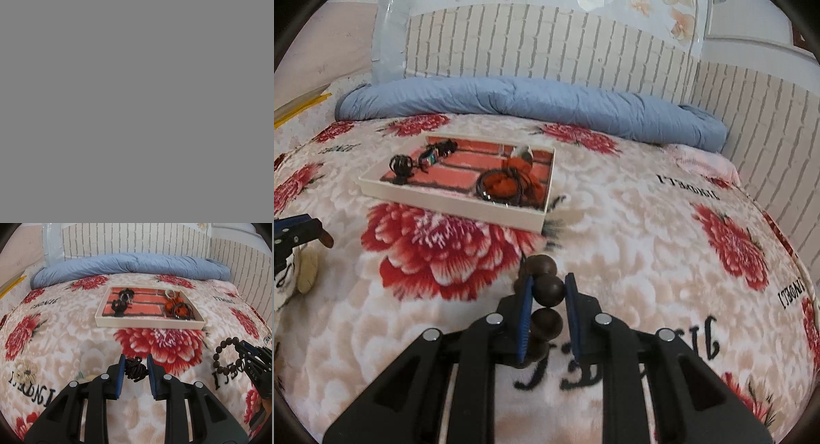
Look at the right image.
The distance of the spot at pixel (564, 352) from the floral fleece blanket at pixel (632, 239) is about 8 in.
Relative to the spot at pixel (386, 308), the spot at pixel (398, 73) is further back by 26 in.
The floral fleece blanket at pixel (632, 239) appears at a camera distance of 12 in.
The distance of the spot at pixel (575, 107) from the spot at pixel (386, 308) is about 32 in.
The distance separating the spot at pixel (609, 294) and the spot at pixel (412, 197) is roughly 12 in.
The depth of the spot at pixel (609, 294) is 9 in.
